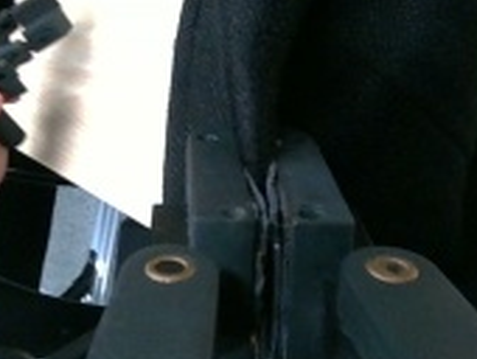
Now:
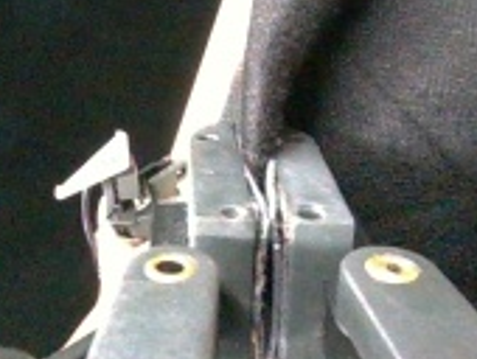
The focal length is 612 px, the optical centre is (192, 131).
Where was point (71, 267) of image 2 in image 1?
out of view
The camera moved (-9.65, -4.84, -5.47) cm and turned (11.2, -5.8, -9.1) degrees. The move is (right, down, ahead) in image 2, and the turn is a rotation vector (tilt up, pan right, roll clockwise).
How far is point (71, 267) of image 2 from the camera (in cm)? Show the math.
Same point in image 1: out of view, so can't triangulate
Estimated depth: about 151.2 cm
